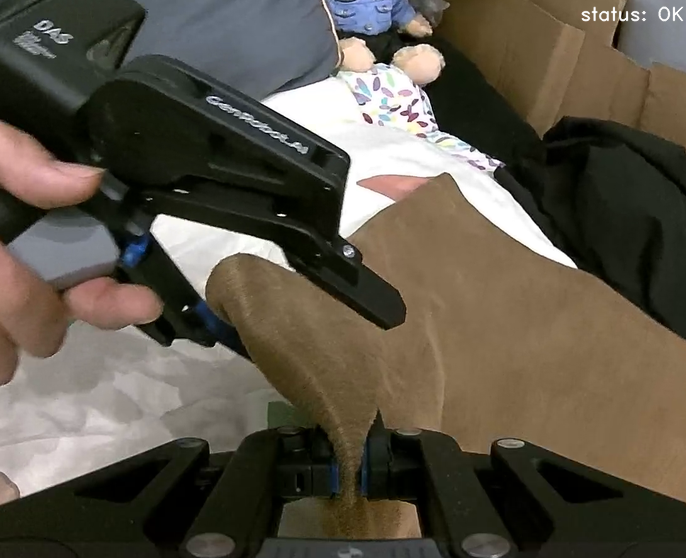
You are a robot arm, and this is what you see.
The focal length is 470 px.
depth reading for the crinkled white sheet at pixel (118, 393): 0.262 meters
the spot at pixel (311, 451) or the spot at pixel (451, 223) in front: The spot at pixel (311, 451)
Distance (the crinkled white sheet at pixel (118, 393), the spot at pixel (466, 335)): 0.228 meters
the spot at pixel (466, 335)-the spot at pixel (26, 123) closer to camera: The spot at pixel (26, 123)
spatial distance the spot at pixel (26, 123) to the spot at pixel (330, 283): 0.120 meters
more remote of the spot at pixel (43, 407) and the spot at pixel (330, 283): The spot at pixel (43, 407)
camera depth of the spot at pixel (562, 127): 0.443 meters
